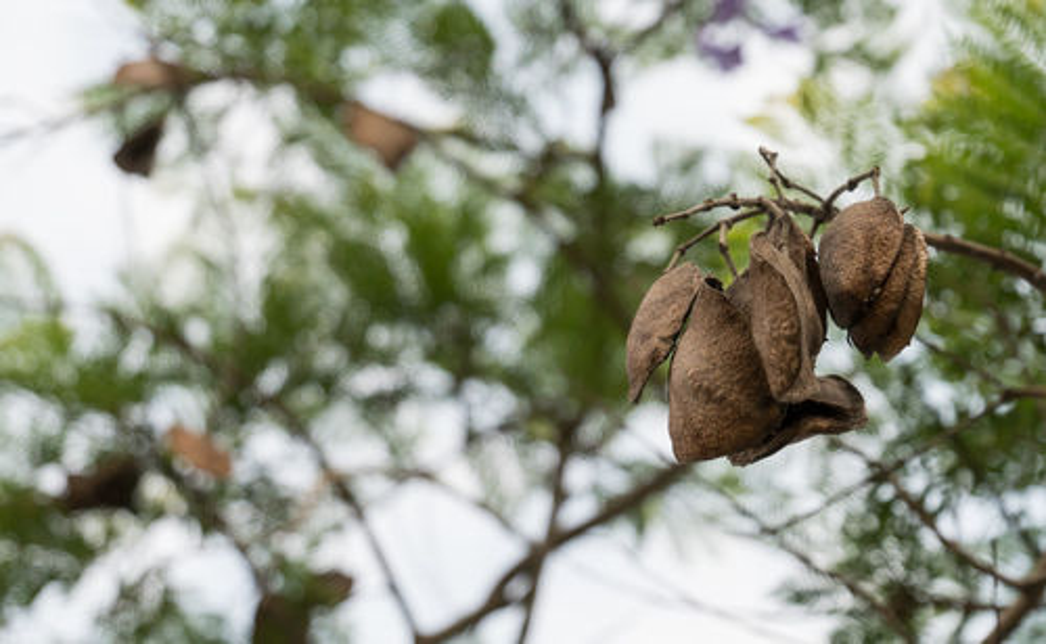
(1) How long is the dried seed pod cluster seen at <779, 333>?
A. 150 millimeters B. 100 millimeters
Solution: B
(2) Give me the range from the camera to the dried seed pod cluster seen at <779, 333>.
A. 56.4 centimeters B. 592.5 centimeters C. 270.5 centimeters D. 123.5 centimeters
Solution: A
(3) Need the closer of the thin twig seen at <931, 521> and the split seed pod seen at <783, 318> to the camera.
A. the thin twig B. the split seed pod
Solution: B
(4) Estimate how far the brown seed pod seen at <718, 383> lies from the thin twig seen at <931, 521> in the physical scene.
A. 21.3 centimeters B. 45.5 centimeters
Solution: A
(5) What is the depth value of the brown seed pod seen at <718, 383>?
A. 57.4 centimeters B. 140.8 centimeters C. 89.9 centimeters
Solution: A
